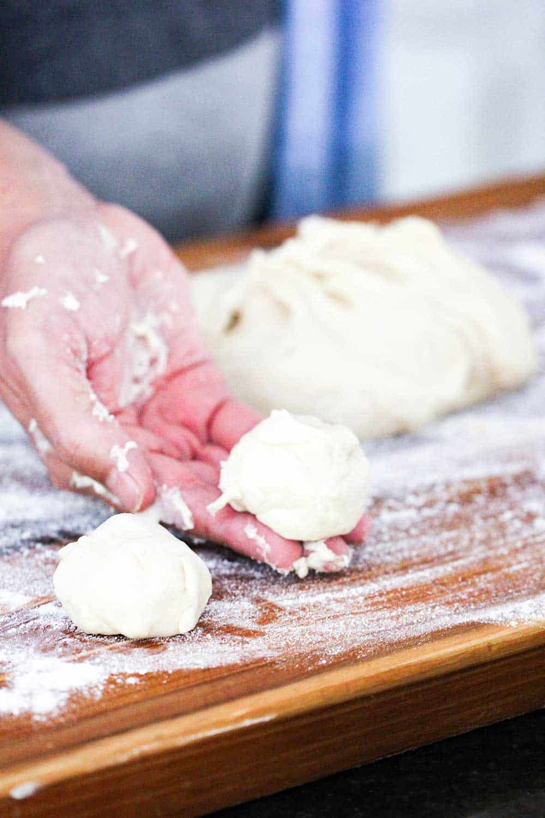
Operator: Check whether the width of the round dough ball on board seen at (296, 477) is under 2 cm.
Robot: No.
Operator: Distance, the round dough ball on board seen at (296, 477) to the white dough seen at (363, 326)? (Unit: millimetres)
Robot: 176
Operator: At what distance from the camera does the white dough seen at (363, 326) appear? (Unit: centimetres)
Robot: 66.1
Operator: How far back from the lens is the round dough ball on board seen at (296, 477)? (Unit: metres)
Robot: 0.502
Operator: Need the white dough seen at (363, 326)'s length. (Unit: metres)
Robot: 0.165
